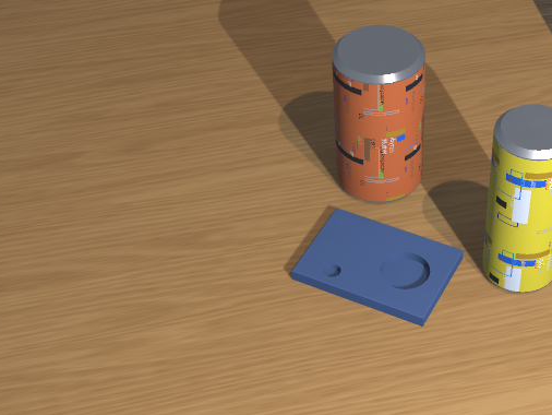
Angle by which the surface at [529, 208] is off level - 90 degrees
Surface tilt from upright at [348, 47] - 90 degrees
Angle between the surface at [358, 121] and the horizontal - 90 degrees
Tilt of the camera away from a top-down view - 46 degrees
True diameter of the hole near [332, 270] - 0.012 meters
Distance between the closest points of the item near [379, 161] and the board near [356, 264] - 0.020 meters
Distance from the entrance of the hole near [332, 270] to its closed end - 0.005 meters
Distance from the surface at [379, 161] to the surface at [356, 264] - 0.080 meters
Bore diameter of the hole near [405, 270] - 0.035 meters
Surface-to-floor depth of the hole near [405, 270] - 0.007 meters
